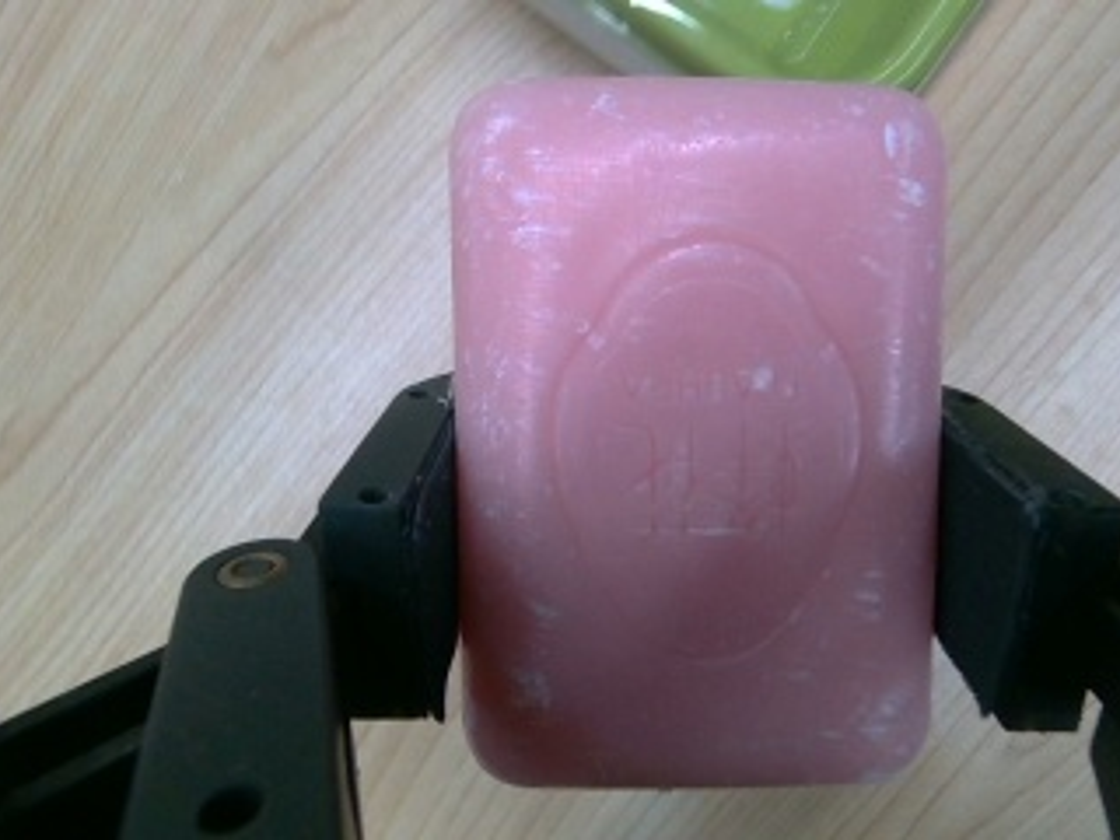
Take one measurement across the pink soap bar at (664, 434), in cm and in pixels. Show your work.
Actual size ≈ 4.4 cm
Edge pixels: (460, 434), (936, 434)
Size in the image = 936 - 460 = 476 px
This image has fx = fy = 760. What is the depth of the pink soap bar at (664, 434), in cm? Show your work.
Depth = focal length × actual size / size in the image = 760 × 4.4 / 476 = 7.0 cm
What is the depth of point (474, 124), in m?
0.067
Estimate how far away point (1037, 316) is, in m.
0.163
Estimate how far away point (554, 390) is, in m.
0.066
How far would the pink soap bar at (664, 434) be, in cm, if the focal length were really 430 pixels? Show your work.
Depth = focal length × actual size / size in the image = 430 × 4.4 / 476 = 4.0 cm
